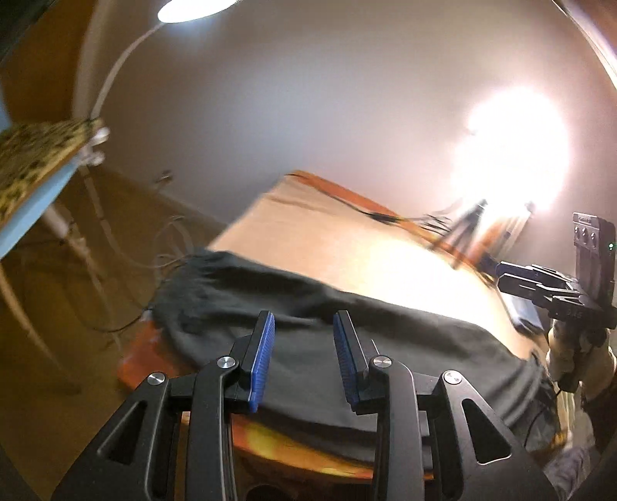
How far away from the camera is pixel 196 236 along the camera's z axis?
2.599ft

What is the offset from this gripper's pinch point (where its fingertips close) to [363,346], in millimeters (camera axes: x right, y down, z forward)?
(24, 0, -42)

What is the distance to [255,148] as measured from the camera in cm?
64.0

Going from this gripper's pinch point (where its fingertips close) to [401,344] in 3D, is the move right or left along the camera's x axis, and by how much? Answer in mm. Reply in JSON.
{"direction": "right", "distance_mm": 127}

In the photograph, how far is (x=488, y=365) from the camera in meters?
0.290

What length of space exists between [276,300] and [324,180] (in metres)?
0.455

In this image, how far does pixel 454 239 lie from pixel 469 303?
0.611 feet

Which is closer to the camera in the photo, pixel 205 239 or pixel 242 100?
pixel 242 100

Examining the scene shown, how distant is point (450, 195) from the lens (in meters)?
0.564

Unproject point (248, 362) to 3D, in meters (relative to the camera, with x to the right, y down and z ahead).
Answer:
(-0.019, 0.036, 0.074)

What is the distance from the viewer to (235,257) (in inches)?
11.66

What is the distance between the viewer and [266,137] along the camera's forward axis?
2.005 feet

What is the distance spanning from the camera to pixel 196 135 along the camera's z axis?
2.121ft

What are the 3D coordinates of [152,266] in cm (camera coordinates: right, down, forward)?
(-47.8, 2.7, 63.3)

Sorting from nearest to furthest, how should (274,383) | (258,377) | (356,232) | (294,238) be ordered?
1. (258,377)
2. (274,383)
3. (294,238)
4. (356,232)

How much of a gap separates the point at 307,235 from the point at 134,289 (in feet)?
1.766

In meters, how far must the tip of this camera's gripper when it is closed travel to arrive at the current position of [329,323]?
0.148

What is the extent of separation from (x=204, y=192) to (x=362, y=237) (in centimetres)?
59.4

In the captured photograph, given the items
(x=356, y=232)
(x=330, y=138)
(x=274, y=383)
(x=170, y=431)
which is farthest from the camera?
(x=330, y=138)

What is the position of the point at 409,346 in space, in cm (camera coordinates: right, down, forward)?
(14.0, 11.8, 28.1)

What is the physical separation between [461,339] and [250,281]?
13.14 inches

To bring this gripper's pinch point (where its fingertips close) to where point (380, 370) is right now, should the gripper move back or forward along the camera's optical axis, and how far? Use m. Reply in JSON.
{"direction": "back", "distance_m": 0.060}

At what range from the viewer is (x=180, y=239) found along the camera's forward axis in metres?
0.751

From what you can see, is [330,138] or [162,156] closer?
[330,138]

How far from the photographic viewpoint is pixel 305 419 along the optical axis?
178mm

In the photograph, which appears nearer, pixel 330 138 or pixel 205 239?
pixel 330 138

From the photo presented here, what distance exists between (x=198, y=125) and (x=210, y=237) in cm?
40.1
